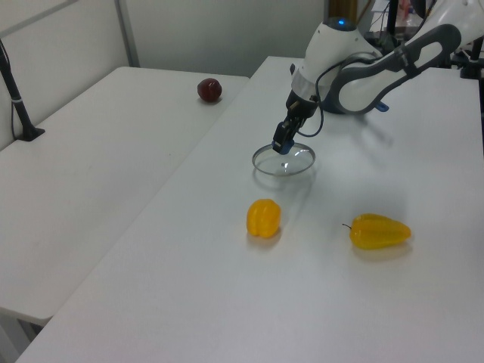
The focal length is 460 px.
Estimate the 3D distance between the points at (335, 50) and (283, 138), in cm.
24.9
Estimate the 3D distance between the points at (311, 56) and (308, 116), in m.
0.157
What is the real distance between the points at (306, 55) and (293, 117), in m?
0.155
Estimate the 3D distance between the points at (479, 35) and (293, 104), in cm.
40.4
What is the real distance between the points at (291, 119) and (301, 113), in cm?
3.1
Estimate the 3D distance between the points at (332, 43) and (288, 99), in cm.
18.7
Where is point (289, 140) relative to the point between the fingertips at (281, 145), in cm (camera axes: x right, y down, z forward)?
2.1, -1.5, 1.6
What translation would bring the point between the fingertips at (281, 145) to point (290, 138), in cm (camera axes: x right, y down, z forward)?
2.3, -2.1, 1.1
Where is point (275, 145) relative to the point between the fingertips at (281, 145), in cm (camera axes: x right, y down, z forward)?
-1.9, 0.3, -4.2
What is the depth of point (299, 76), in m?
1.038
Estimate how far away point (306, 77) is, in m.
1.020
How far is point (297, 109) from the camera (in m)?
1.083
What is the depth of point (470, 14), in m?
0.824
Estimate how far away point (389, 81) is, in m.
0.892
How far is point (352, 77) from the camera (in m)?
0.908
